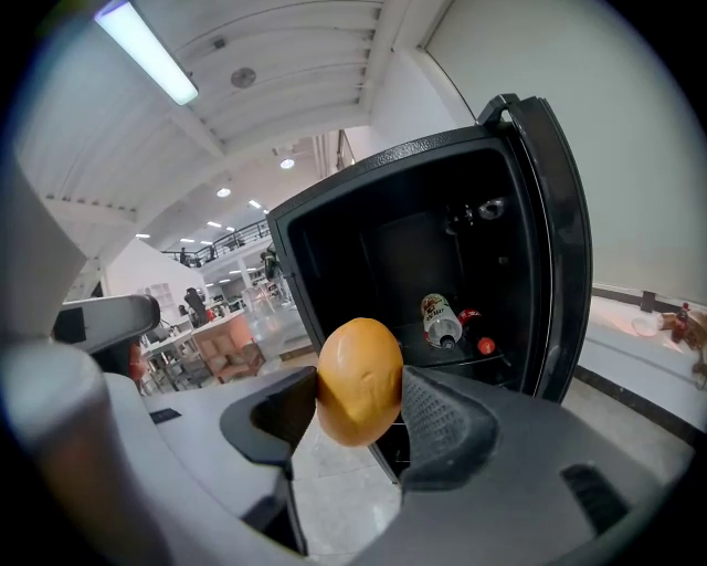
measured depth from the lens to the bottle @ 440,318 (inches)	13.5
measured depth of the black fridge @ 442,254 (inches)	18.1
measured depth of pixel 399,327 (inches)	21.6
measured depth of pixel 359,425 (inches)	3.7
